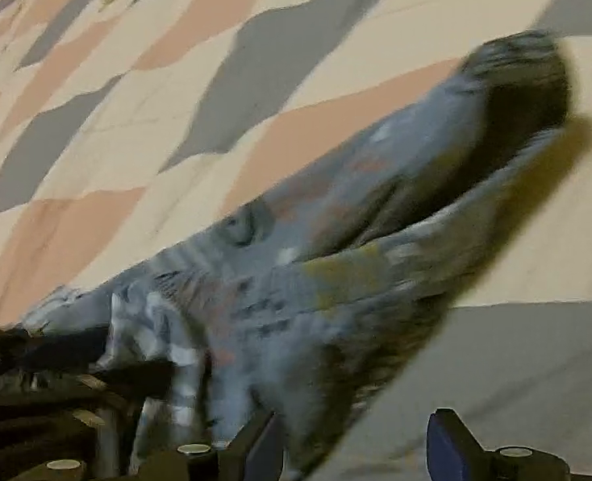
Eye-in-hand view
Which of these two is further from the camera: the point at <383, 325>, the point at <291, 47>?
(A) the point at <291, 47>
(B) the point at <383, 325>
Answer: (A) the point at <291, 47>
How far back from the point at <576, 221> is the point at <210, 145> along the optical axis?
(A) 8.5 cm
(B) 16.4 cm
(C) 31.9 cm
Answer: (B) 16.4 cm
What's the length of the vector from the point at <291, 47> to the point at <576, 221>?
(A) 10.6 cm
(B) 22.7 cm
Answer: (B) 22.7 cm
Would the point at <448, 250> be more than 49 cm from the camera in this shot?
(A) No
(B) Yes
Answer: (A) No
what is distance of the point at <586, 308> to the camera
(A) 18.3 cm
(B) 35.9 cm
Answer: (A) 18.3 cm
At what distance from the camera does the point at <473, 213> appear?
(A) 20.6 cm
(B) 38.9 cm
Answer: (A) 20.6 cm
